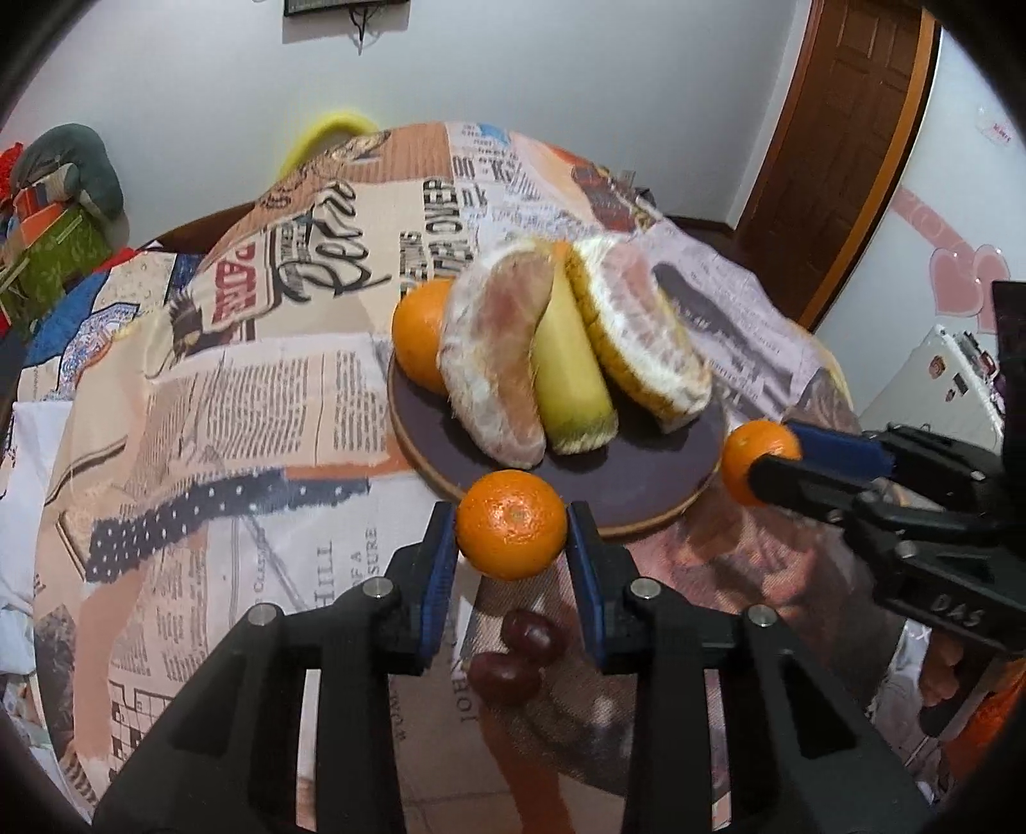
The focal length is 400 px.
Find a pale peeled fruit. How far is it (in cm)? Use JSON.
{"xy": [642, 346], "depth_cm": 17.8}
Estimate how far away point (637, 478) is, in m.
0.190
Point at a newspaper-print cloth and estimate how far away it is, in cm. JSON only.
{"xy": [233, 467], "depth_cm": 15.4}
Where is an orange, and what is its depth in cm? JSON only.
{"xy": [511, 519], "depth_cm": 10.4}
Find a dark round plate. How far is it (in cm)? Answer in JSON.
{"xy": [639, 482], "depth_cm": 18.8}
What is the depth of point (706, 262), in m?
0.372
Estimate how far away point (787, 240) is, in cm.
158.0
